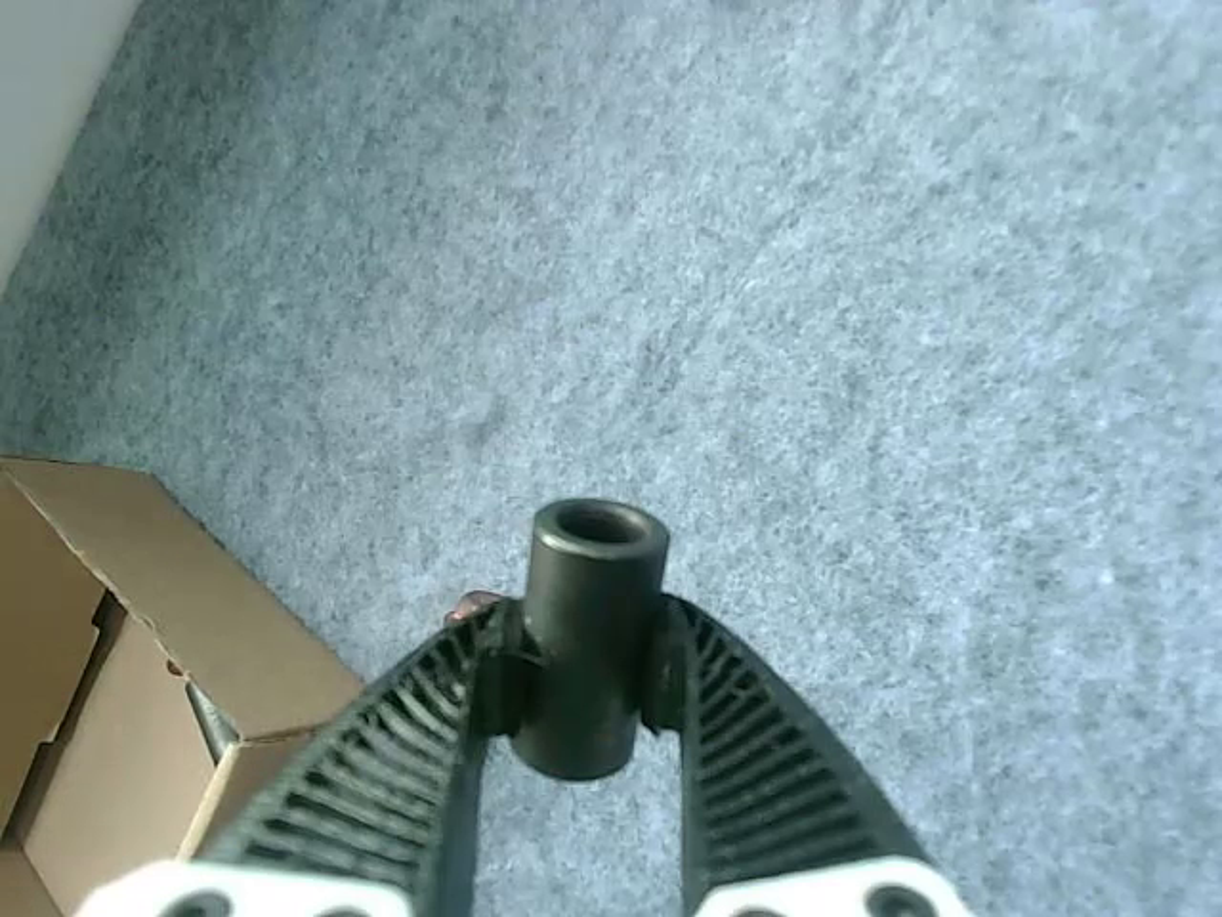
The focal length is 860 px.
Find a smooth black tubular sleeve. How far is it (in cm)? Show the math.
Position in the image: (592, 606)
Edges: (568, 777), (607, 501)
Span in pixels = sqrt((607 - 568)**2 + (777 - 501)**2) = 279 px
Physical span ~ 3.9 cm
Distance = focal length * physical span / span in pixels = 860 * 3.9 / 279 = 12.0 cm
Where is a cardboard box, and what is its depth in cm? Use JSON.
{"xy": [163, 686], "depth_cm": 29.4}
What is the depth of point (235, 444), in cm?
29.4
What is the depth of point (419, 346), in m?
0.258
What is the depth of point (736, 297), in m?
0.210
